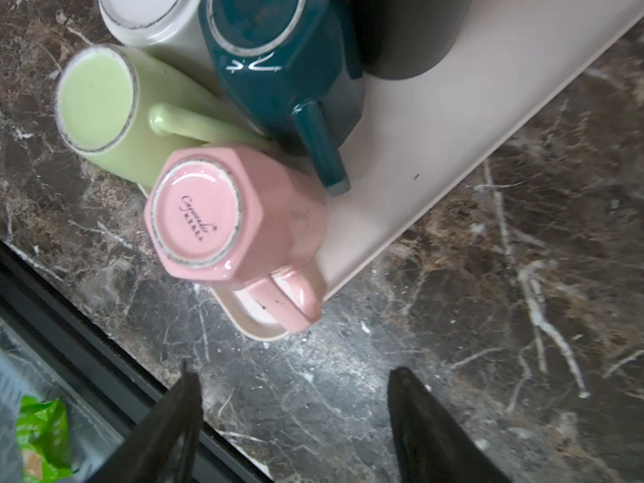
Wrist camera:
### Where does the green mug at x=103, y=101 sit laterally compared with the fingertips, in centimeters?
Left 10.4 cm.

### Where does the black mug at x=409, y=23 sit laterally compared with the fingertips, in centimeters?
Right 6.5 cm.

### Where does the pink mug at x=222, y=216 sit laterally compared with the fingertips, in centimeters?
Left 3.2 cm.

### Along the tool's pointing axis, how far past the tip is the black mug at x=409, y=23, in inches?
5.2 in.

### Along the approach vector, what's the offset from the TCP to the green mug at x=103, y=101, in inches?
4.3 in.

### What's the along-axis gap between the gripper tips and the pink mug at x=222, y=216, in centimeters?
5.6 cm.

